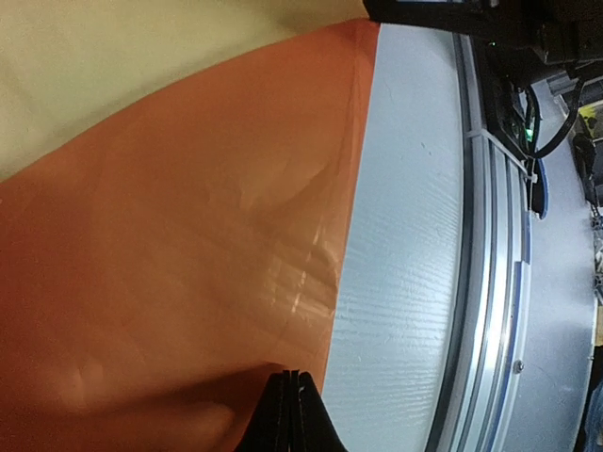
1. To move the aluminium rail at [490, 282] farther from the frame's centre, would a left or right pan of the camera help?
Left
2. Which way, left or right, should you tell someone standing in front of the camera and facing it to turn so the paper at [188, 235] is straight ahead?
Right
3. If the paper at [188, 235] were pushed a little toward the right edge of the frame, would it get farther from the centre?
No
